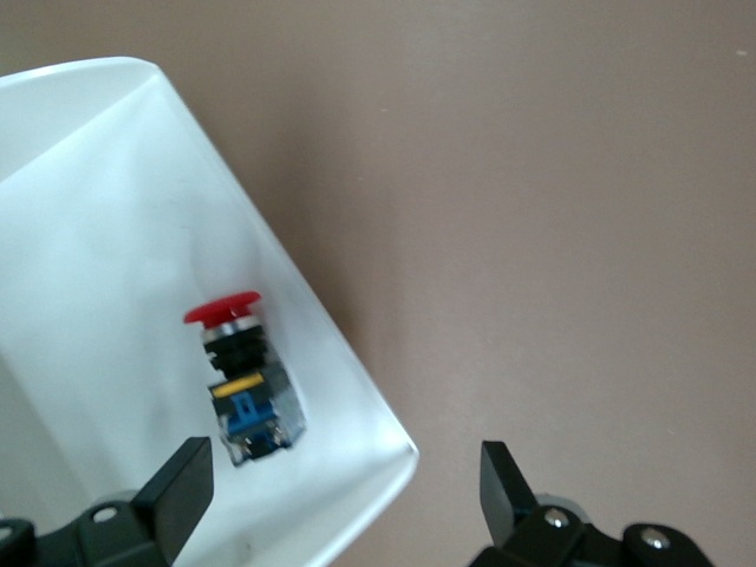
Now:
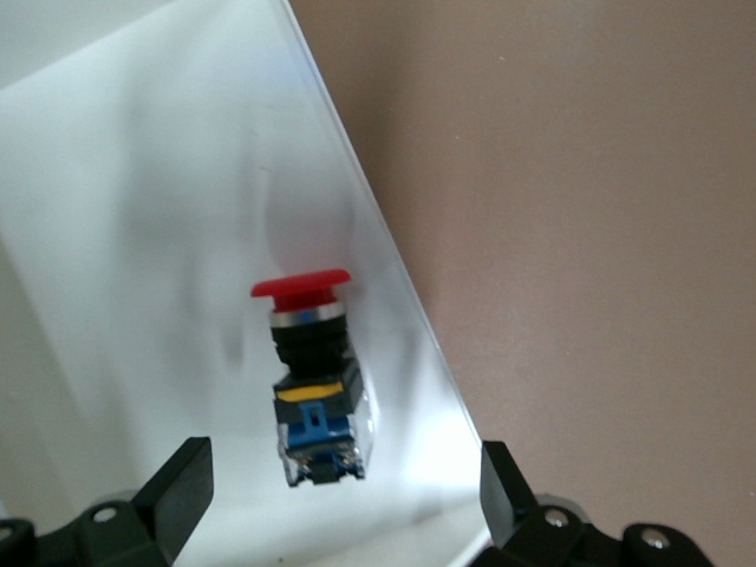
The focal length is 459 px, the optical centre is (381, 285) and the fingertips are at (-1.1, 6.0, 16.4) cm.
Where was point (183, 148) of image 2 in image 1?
[116, 223]
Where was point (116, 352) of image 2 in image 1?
[85, 395]
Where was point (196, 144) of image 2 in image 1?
[125, 219]
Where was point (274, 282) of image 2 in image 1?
[200, 309]
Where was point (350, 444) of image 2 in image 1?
[275, 422]
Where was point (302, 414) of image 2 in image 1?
[235, 405]
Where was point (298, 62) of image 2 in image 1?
[199, 145]
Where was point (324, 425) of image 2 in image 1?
[253, 411]
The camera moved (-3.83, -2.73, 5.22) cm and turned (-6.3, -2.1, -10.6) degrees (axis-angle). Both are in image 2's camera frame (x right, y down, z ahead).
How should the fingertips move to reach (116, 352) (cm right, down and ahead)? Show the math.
Match in image 1: (85, 395)
Lens distortion: small
With the camera's turn undone = (85, 395) rotated by (6.3, 2.1, 10.6) degrees = (102, 289)
Shift in y = 289 - 352 = -63 px
Pixels from centre = 289 - 285 = 4 px
Depth = (focal length · move down - pixels from centre · move ahead) / shift = (459 · (-2.73) - 4 · 5.22) / (-63) = (-1253.07 - 20.88) / (-63) = -1273.95 / (-63) = 20.2 cm
Right of the camera = (x - centre x) · depth / focal length = (116 - 381) · 20.2 / 459 = -11.7 cm
Down from the camera = (y - centre y) · depth / focal length = (352 - 285) · 20.2 / 459 = 2.9 cm
From the fingertips = (right, down, depth) - fingertips = (-11.7, 2.9, 20.2) - (-1.1, 6.0, 16.4) = (-10.6, -3.1, 3.8) cm
Between the fingers? no
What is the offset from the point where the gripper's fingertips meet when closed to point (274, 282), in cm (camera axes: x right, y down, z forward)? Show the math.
Match in image 1: (200, 309)
Lens distortion: small
With the camera's turn undone = (200, 309) rotated by (6.3, 2.1, 10.6) degrees = (222, 227)
Shift in y = 227 - 282 = -55 px
Pixels from centre = 227 - 285 = -58 px
Depth = (focal length · move down - pixels from centre · move ahead) / shift = (459 · (-2.73) - (-58) · 5.22) / (-55) = (-1253.07 - (-302.76)) / (-55) = -950.31 / (-55) = 17.3 cm
Right of the camera = (x - centre x) · depth / focal length = (274 - 381) · 17.3 / 459 = -4.0 cm
Down from the camera = (y - centre y) · depth / focal length = (282 - 285) · 17.3 / 459 = -0.1 cm
From the fingertips = (right, down, depth) - fingertips = (-4.0, -0.1, 17.3) - (-1.1, 6.0, 16.4) = (-2.9, -6.1, 0.9) cm
Between the fingers? no
